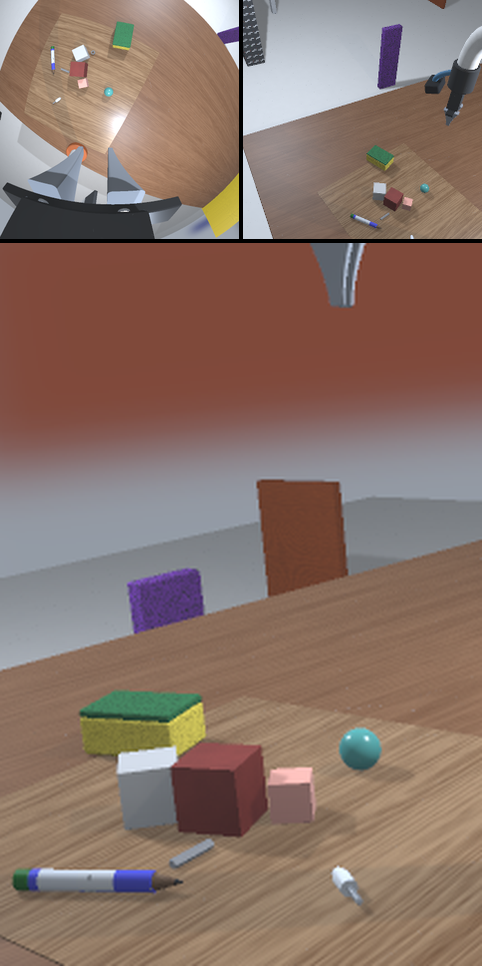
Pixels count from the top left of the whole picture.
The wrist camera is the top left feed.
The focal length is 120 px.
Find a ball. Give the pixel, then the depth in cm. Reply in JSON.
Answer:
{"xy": [108, 92], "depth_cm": 37.1}

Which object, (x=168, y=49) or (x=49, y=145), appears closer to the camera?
(x=168, y=49)

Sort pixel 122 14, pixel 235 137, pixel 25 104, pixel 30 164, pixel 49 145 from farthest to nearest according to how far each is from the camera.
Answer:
1. pixel 30 164
2. pixel 49 145
3. pixel 235 137
4. pixel 25 104
5. pixel 122 14

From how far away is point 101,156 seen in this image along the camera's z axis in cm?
48.8

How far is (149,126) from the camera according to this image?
1.487 feet

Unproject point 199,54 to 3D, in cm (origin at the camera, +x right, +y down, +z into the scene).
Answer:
(33.4, -25.6, 36.5)

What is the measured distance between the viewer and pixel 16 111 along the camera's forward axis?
401 mm

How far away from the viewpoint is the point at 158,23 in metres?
0.33

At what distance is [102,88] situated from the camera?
1.300 feet

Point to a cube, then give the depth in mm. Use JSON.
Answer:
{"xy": [81, 54], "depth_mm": 316}

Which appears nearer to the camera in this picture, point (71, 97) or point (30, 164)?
point (71, 97)

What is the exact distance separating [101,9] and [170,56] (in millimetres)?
306

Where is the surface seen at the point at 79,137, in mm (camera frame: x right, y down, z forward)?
(-156, 73, 453)

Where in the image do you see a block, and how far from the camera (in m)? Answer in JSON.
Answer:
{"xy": [83, 83], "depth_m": 0.359}

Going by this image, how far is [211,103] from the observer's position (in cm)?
43.8

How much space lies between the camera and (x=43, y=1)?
0.25 meters

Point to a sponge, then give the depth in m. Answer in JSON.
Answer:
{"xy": [123, 36], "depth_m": 0.307}

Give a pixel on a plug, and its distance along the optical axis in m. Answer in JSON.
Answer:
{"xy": [57, 100], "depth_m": 0.389}

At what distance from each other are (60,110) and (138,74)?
0.31 metres

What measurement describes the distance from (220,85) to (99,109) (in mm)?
558

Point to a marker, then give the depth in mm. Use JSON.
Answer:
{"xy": [53, 59], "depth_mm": 337}

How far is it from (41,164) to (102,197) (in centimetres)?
97.6

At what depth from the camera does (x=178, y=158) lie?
1.703ft
